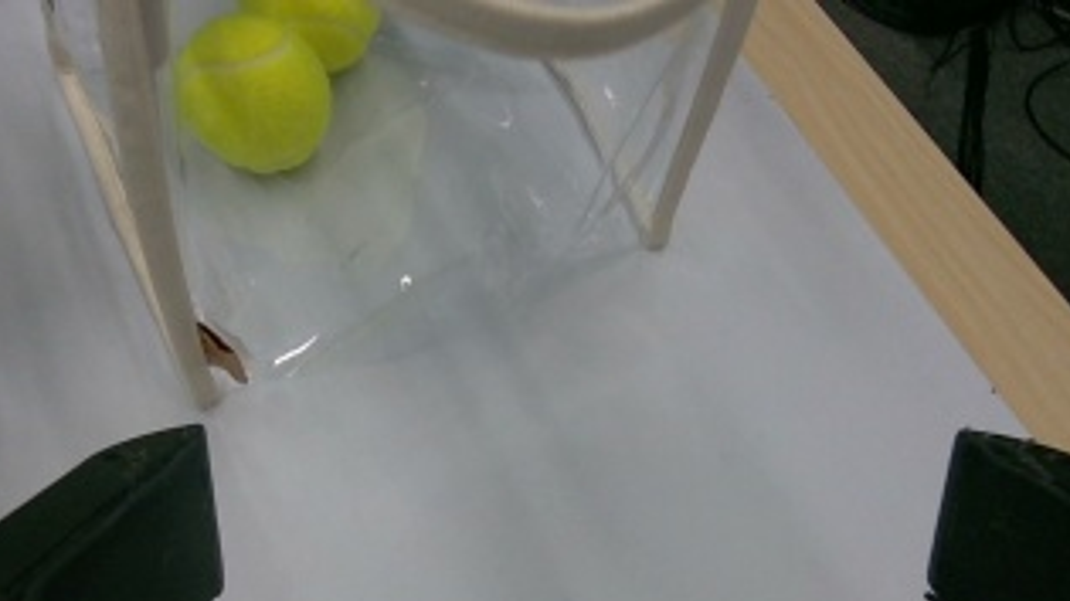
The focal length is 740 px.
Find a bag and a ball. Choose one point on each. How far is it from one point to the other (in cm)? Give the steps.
Bag: at (439, 219), depth ≈ 36.1 cm
Ball: at (253, 93), depth ≈ 30.9 cm
Offset across the image ≈ 8.4 cm
Depth offset = 36.1 − 30.9 = 5.2 cm
Distance = √(offset across the image² + depth offset²) = √(8.4² + 5.2²) = 9.9 cm
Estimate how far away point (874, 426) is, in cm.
33.8
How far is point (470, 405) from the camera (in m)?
0.323
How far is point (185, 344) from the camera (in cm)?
26.3
